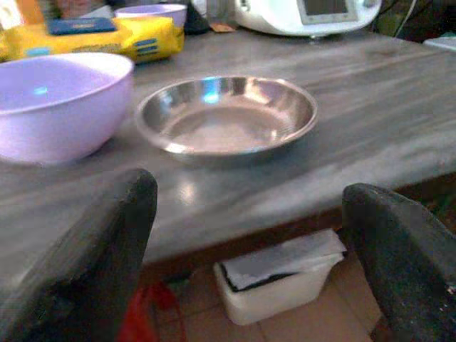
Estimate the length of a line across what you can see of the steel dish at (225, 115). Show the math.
True span ~ 15.3 cm
Opposite edges: (137, 120), (317, 111)
Apparent span = sqrt((317 - 137)**2 + (120 - 111)**2) = 180 px
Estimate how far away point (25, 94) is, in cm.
25.7
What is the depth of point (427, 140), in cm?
25.7
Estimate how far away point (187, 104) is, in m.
0.288
